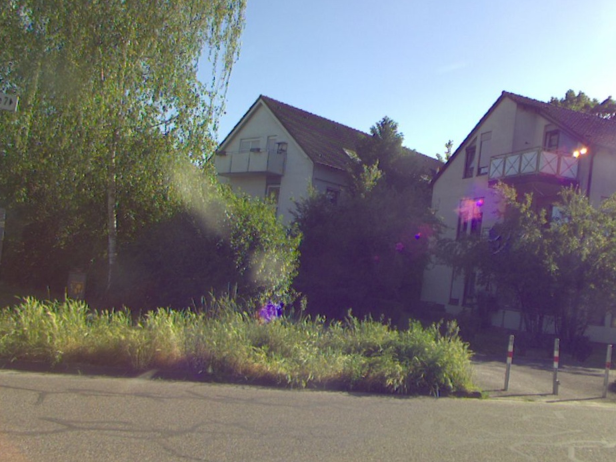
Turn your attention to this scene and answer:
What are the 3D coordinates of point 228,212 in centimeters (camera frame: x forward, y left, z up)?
(1405, 167, 36)

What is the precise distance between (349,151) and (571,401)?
29.3m

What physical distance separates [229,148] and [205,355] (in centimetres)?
3255

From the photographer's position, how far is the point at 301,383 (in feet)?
30.2

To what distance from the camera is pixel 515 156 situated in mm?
26409

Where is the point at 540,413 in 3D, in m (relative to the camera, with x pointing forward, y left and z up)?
(9.45, -3.46, -2.61)

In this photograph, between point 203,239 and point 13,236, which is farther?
point 13,236

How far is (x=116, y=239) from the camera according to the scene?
14366 mm

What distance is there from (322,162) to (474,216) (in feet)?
32.0

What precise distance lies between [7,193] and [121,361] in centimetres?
1007

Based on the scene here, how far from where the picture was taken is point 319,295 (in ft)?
69.8

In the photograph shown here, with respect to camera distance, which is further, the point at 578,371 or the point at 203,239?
the point at 578,371

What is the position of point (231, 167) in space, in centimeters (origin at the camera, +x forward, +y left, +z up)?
(3830, 434, 344)

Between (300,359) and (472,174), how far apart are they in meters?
23.1

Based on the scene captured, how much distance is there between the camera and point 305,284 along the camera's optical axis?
80.4 ft

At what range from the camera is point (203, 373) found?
890 centimetres

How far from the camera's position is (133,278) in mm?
13834

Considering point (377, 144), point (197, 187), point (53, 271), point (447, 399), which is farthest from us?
point (377, 144)

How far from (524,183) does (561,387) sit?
12962 millimetres

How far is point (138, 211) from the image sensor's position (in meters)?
15.6

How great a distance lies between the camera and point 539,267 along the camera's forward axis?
19.1 metres

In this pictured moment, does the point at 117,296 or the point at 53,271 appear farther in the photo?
the point at 53,271

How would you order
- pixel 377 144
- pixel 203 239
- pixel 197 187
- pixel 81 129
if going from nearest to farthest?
pixel 81 129, pixel 203 239, pixel 197 187, pixel 377 144
